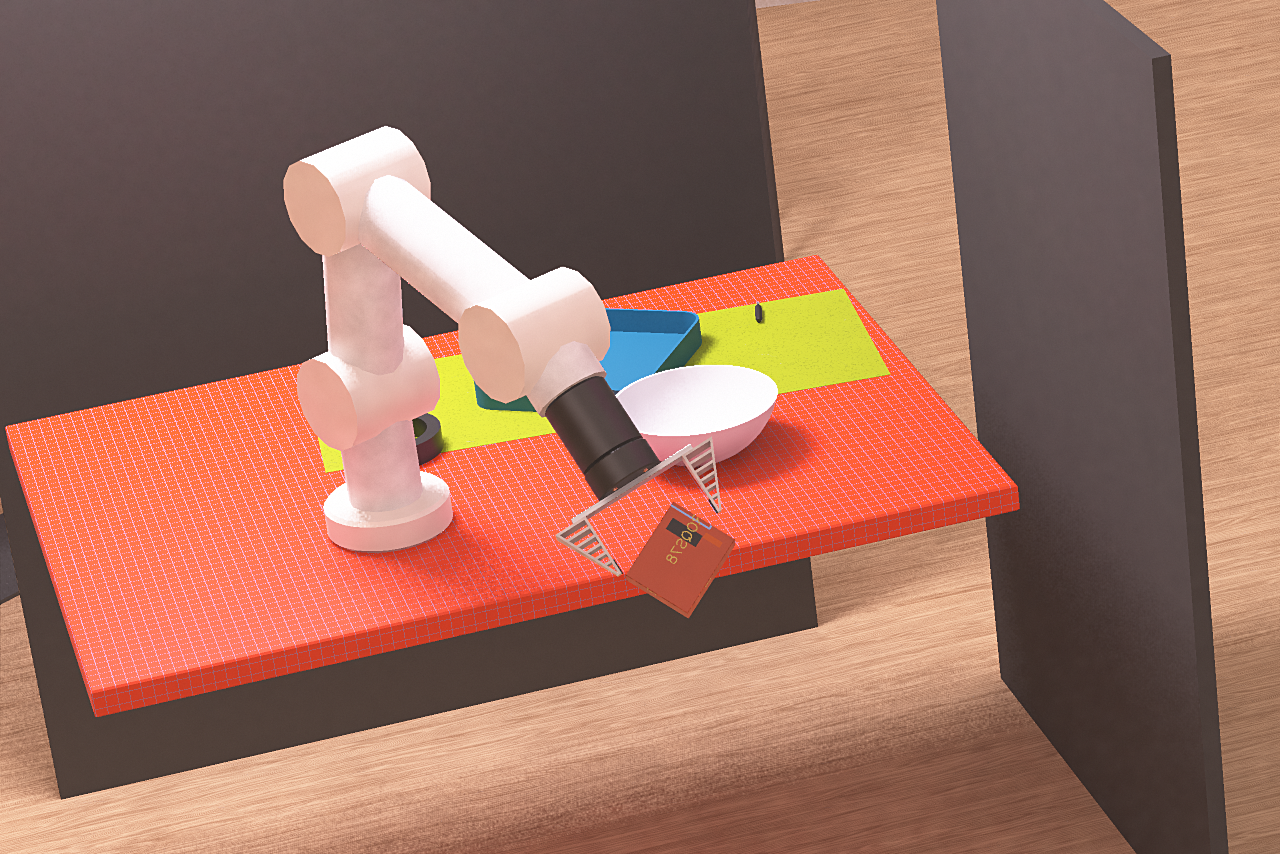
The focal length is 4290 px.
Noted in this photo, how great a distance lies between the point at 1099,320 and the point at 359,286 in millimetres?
817

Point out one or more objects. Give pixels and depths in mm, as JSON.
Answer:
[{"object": "box", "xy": [680, 559], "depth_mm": 4049}]

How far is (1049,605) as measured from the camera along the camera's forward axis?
497.8 cm

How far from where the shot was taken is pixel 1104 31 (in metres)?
4.33

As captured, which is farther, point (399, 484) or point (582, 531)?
point (399, 484)

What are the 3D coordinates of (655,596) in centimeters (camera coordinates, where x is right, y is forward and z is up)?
(1.5, 405.9, -16.0)

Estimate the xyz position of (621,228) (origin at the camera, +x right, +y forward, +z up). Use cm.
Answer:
(-2.2, 517.2, 23.9)

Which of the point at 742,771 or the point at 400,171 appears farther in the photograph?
the point at 742,771

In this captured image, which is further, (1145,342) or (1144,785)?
(1144,785)

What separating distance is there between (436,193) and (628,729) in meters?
0.71

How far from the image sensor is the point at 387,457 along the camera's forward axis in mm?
4366

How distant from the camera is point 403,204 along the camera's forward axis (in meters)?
4.19

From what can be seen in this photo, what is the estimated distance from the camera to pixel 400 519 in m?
4.37

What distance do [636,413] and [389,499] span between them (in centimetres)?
31.1

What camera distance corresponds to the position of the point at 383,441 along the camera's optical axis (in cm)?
435.8

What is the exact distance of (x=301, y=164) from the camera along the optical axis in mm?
4216

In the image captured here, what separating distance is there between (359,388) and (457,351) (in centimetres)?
53.7

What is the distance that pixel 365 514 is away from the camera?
172.76 inches
